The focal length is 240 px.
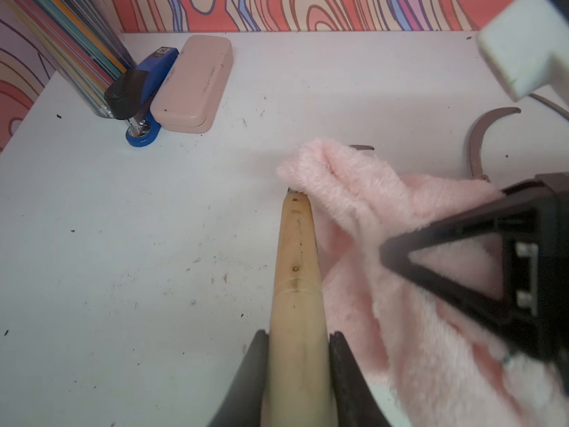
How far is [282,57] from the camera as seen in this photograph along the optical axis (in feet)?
1.281

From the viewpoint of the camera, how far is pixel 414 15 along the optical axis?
1.395 ft

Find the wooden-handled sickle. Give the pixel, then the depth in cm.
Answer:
(297, 265), 10.8 cm

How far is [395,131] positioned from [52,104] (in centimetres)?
48.3

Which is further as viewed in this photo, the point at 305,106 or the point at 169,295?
the point at 305,106

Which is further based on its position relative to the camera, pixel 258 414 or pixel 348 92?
pixel 348 92

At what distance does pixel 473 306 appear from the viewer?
0.114 m

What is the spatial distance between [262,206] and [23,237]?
9.94 inches

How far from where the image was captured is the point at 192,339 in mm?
216

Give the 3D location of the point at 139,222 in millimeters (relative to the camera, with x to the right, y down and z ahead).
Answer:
(-157, 9, 268)

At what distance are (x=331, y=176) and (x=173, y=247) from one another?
7.40 inches

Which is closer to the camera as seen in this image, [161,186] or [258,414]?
[258,414]

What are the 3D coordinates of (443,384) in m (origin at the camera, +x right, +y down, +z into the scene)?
(0.079, 0.079, 0.116)

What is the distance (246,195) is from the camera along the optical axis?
0.278 meters

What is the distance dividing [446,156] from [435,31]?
0.281 m

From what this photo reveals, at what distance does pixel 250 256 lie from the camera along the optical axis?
0.811ft

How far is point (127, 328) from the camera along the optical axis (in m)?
0.222

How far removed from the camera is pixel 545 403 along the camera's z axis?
0.098 m
